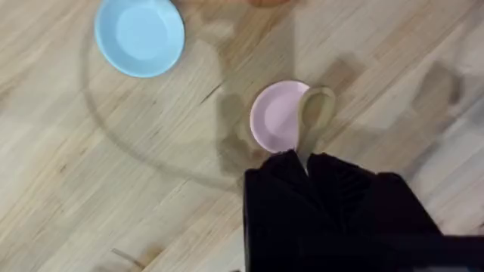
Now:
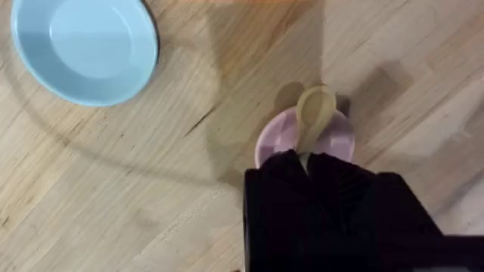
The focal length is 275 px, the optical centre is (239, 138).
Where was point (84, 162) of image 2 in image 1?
[126, 122]
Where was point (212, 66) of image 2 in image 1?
[220, 53]
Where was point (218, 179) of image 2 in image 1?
[223, 141]
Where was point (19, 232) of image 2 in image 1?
[71, 178]
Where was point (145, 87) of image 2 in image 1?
[173, 67]
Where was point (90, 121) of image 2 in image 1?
[134, 90]
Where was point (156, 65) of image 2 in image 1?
[182, 51]
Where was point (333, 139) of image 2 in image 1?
hidden
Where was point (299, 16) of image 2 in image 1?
[279, 20]
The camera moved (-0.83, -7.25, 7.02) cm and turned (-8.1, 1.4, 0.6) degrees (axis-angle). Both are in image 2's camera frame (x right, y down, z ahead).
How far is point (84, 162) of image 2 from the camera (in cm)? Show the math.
Match in image 1: (126, 122)
Lens distortion: small
With the camera's turn undone = (126, 122) rotated by (8.1, -1.4, -0.6) degrees = (116, 83)
Shift in y = 83 - 162 = -79 px
Pixels from centre = 83 - 138 = -55 px
Depth = (focal length × move down - pixels from centre × move ahead) / shift = (275 × (-7.25) - (-55) × 7.02) / (-79) = (-1993.75 - (-386.1)) / (-79) = -1607.65 / (-79) = 20.4 cm
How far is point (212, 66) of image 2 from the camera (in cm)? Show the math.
Match in image 1: (220, 53)
Lens distortion: small
With the camera's turn undone = (220, 53) rotated by (8.1, -1.4, -0.6) degrees = (211, 8)
Shift in y = 8 - 66 = -58 px
Pixels from centre = 8 - 138 = -130 px
Depth = (focal length × move down - pixels from centre × move ahead) / shift = (275 × (-7.25) - (-130) × 7.02) / (-58) = (-1993.75 - (-912.6)) / (-58) = -1081.15 / (-58) = 18.6 cm
